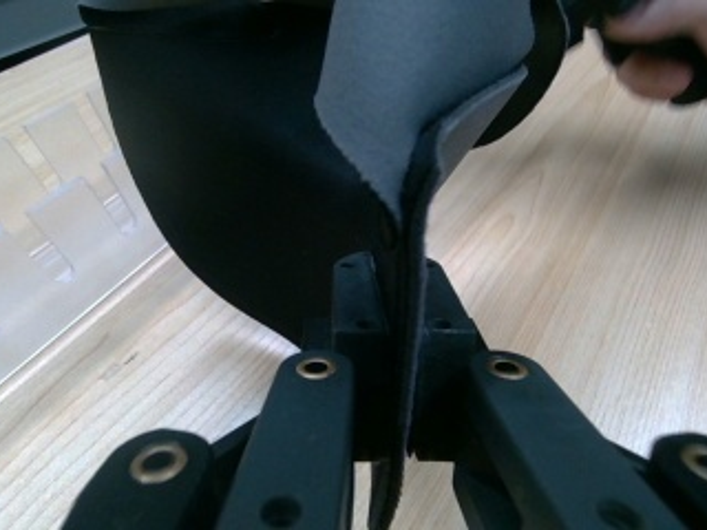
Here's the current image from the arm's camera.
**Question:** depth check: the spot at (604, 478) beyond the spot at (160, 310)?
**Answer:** No.

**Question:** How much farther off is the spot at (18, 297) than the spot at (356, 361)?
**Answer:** 12.3 centimeters.

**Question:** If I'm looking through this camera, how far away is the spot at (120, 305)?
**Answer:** 24.2 centimeters.

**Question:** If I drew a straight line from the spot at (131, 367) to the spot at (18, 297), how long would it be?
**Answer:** 5.7 centimeters.

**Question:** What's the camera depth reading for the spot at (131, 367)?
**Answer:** 21.8 centimeters.

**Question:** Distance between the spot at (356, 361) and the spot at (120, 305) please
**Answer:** 20.3 centimeters.

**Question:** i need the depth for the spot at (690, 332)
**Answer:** 22.5 centimeters.

